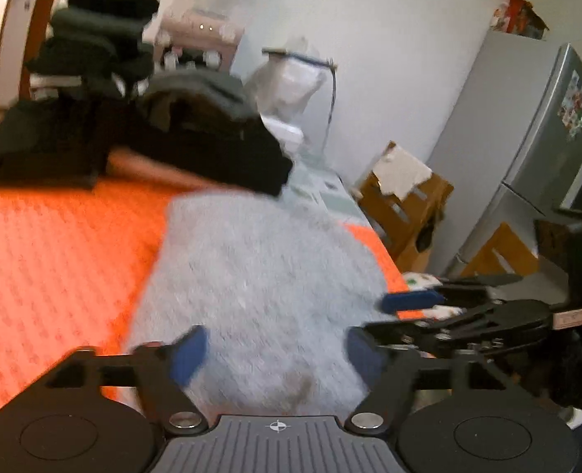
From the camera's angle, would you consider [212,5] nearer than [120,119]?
No

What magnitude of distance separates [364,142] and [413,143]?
274 mm

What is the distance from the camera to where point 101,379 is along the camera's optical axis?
0.227 ft

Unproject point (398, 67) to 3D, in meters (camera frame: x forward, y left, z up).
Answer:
(1.185, -0.485, 0.765)

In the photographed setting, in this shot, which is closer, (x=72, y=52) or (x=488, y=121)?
(x=72, y=52)

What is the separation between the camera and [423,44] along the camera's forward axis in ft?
3.713

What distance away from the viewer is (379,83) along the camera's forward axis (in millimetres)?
1224

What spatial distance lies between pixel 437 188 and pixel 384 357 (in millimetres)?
1136

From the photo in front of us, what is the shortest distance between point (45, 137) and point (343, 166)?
1266 mm

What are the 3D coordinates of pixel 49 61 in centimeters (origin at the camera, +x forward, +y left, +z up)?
(38.5, 45.7, 35.0)

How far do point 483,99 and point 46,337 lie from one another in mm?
1649

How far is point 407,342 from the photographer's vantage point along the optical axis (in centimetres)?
19.4

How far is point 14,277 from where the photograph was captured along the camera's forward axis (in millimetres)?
232

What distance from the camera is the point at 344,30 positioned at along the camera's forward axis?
41.86 inches

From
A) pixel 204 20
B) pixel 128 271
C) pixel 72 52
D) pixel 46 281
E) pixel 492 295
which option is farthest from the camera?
pixel 204 20

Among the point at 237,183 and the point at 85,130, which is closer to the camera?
the point at 85,130

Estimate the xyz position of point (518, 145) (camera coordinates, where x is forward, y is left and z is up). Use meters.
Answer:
(0.969, -0.929, 0.385)

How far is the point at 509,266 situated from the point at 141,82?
3.918 feet

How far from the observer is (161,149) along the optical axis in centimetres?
42.8

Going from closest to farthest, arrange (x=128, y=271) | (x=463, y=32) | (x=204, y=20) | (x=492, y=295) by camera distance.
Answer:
(x=492, y=295) → (x=128, y=271) → (x=204, y=20) → (x=463, y=32)

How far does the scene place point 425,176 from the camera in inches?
45.78

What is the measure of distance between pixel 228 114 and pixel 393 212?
992 millimetres

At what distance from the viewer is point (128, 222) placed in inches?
15.26
